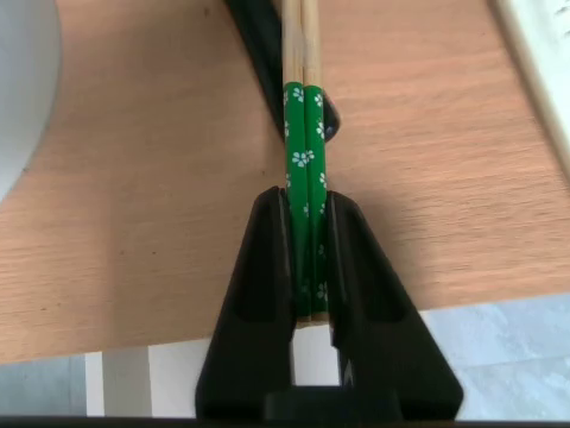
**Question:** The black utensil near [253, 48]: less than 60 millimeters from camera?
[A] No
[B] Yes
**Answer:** A

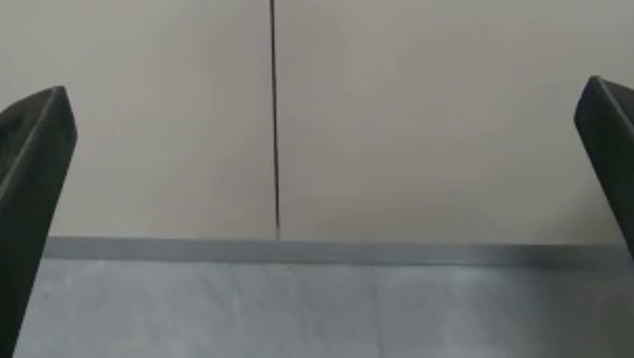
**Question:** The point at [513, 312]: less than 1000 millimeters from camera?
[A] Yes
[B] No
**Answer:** A

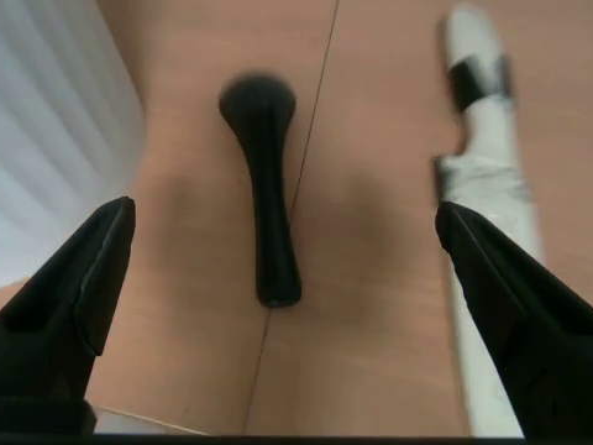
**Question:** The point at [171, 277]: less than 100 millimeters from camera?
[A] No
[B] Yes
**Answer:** A

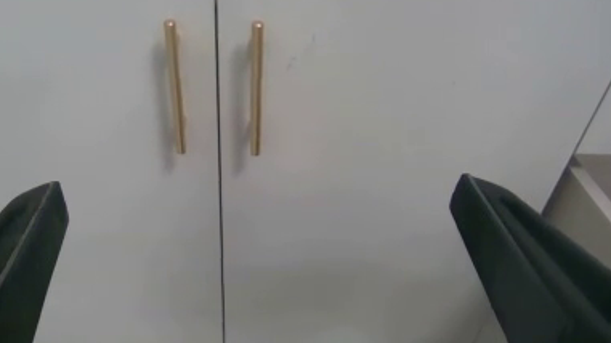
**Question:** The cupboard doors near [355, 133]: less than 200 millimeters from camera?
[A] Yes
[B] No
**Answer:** B

